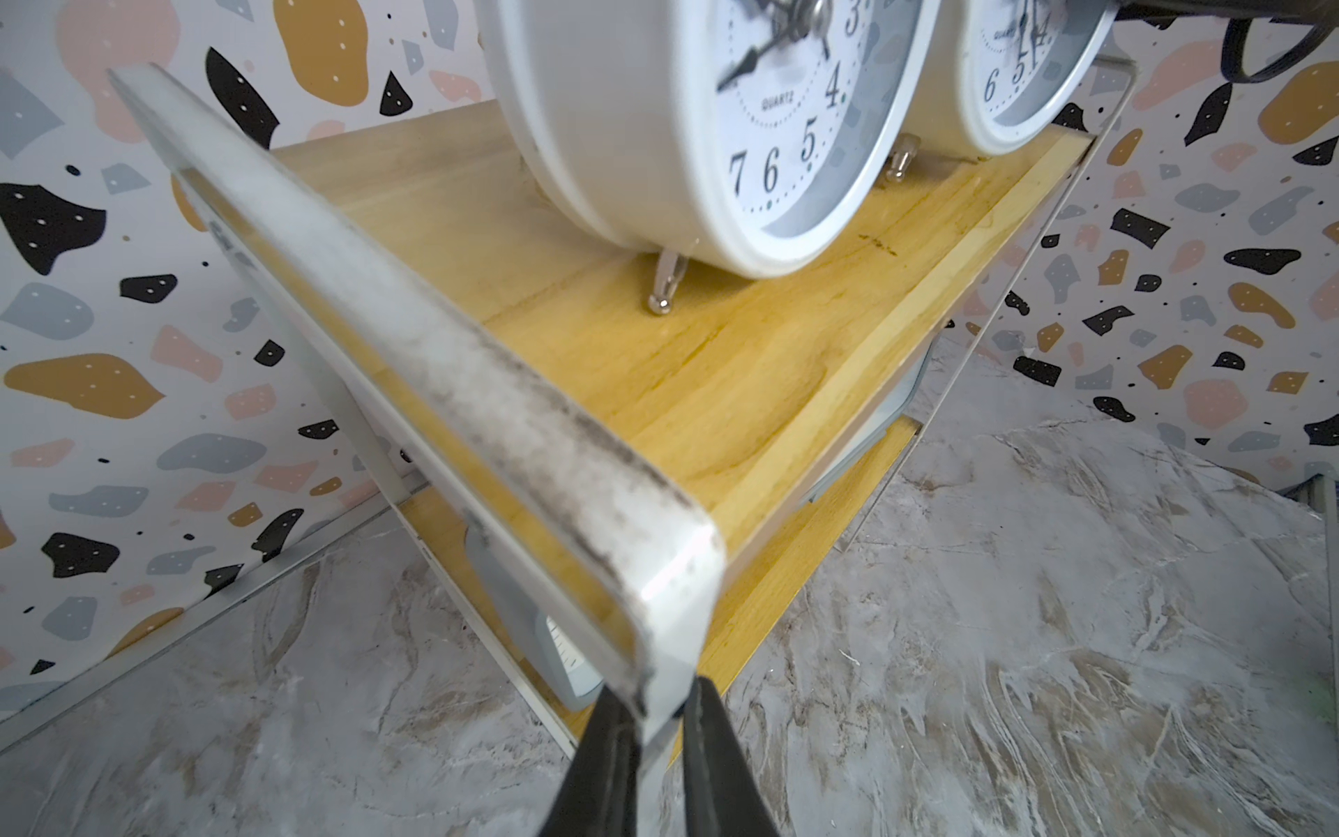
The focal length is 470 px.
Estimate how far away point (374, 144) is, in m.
0.160
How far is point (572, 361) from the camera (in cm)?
9.8
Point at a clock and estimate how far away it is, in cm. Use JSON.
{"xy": [704, 123], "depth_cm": 6.8}
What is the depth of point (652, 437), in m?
0.086
